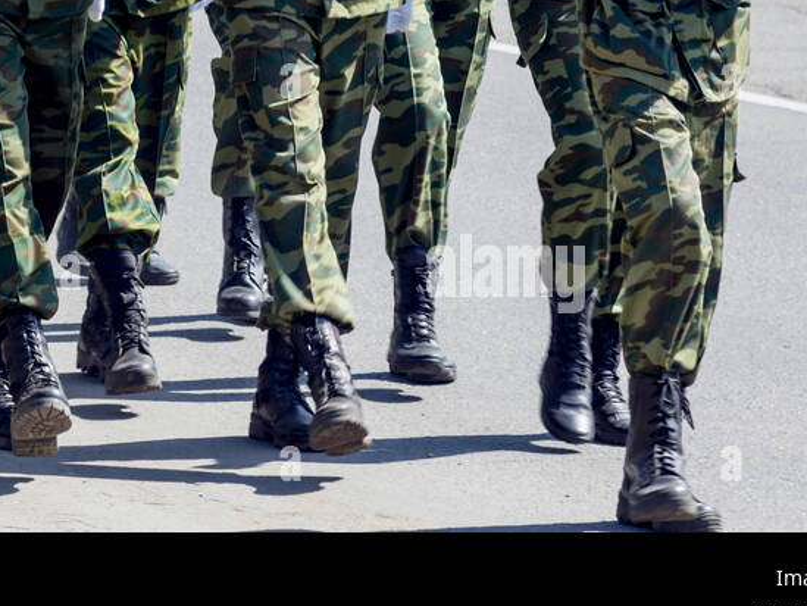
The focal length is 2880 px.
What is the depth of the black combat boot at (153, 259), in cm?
887.5
